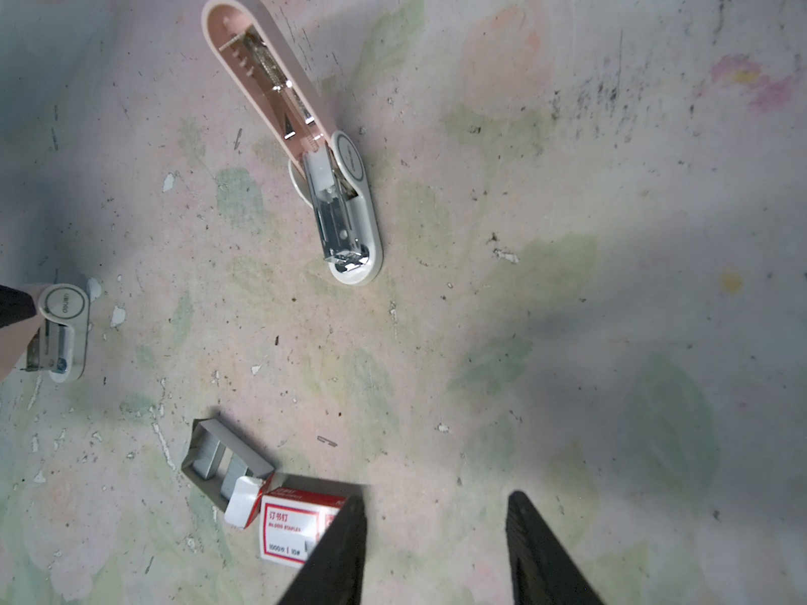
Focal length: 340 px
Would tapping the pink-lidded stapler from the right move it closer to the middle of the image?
No

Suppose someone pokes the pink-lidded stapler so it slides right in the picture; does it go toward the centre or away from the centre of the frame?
Toward the centre

